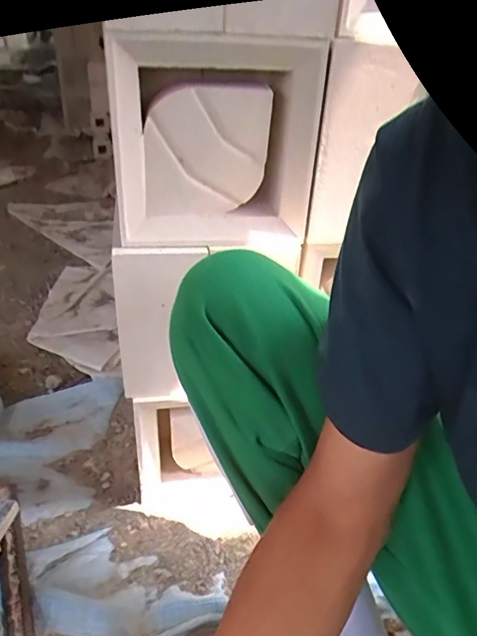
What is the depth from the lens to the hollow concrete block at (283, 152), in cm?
54.4
